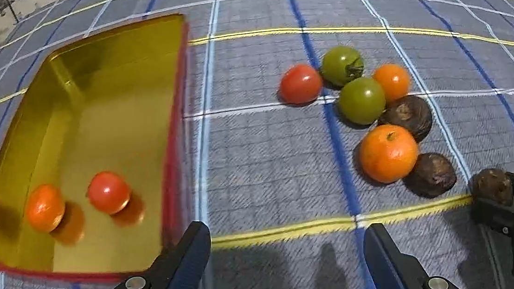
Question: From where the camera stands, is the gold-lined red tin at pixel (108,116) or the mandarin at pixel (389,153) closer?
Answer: The mandarin

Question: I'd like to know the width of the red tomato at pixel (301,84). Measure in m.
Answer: ~0.035 meters

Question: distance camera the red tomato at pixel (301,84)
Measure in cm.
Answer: ~21.8 centimeters

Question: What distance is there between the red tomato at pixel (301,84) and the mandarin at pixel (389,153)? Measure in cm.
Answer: ~8.8 centimeters

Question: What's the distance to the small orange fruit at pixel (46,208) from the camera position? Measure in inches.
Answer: ~6.0 inches

